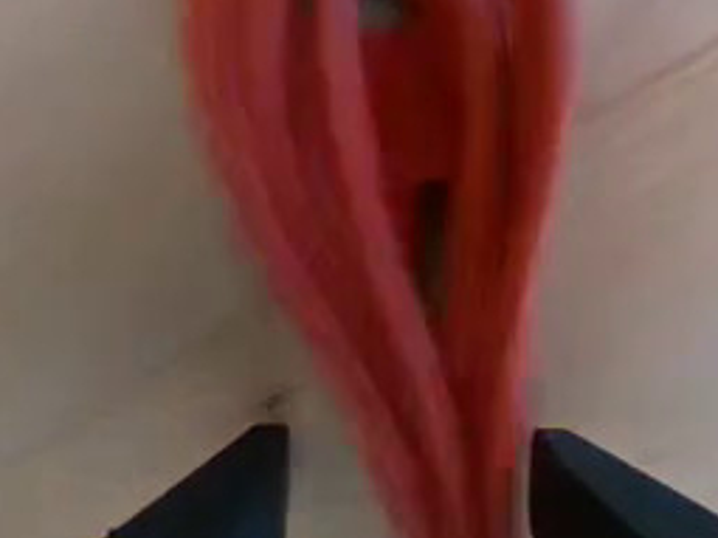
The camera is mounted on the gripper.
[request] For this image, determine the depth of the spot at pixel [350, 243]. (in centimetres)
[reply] 9.3 centimetres
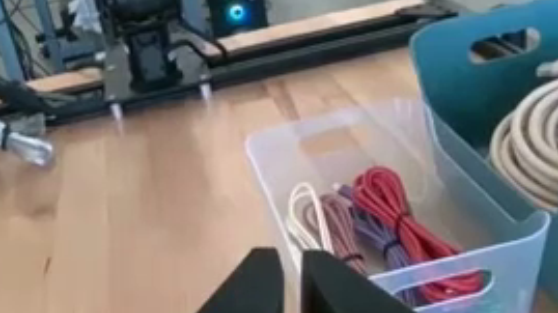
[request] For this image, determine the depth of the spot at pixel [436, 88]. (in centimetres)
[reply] 54.4 centimetres
